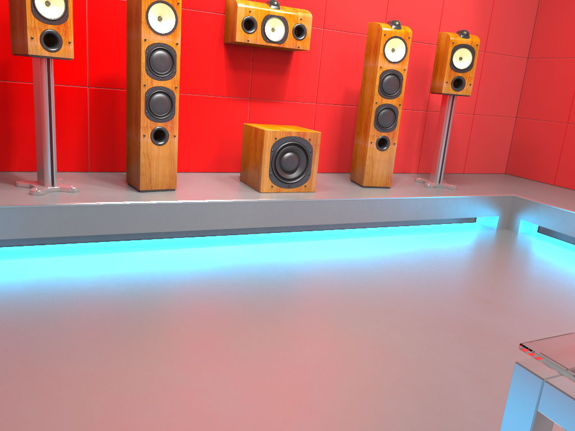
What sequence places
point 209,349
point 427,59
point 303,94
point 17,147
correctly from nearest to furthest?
point 209,349 < point 17,147 < point 303,94 < point 427,59

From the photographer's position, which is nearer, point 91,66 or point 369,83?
point 91,66

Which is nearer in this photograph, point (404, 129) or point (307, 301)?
point (307, 301)

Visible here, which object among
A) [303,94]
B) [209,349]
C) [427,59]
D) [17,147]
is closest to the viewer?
[209,349]

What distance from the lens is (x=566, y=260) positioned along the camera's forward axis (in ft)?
9.61

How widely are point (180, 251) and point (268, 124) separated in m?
1.28

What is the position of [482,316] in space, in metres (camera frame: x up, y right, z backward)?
(-0.42, 0.81, -2.07)

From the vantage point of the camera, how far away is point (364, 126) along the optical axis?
326cm

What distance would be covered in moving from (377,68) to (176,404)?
2402mm

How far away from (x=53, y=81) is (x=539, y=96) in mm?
3703

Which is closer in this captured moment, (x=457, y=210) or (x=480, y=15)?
(x=457, y=210)

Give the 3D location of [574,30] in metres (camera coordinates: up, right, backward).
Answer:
(1.44, 2.23, -3.87)

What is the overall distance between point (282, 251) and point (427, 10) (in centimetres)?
227

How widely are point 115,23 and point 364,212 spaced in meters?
1.81

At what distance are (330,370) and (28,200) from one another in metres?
1.60

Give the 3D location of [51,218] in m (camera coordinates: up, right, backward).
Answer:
(-0.01, -1.06, -2.25)

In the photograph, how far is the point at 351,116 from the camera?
367 centimetres

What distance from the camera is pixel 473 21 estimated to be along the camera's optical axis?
391cm

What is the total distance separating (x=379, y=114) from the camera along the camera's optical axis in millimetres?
3155

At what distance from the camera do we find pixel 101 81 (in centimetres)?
291

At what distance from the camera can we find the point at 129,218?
2.40 metres

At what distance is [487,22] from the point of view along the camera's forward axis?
397 cm

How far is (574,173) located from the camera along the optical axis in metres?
3.91
